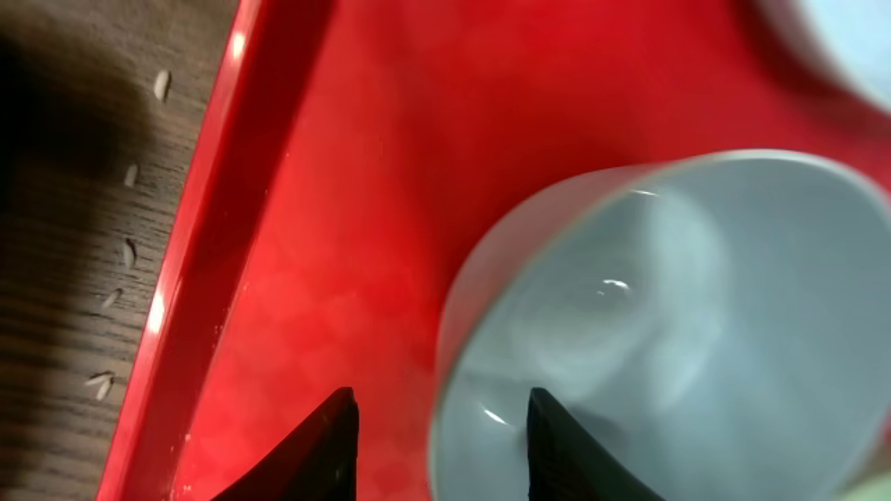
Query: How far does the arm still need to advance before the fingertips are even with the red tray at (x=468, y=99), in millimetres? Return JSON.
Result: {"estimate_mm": 48}
